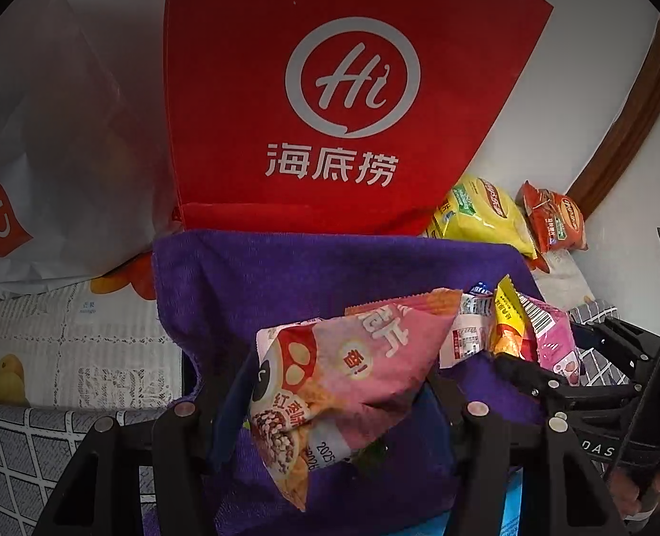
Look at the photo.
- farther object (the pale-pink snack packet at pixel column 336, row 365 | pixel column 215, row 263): pixel column 215, row 263
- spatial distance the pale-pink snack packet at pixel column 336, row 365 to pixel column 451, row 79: 184mm
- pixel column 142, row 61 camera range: 165mm
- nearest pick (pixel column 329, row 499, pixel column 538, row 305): pixel column 329, row 499
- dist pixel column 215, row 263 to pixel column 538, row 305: 225mm
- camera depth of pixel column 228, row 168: 183mm
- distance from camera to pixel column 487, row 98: 161mm
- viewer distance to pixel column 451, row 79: 151mm
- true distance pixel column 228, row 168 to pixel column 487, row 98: 189mm
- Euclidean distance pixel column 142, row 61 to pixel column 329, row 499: 356mm
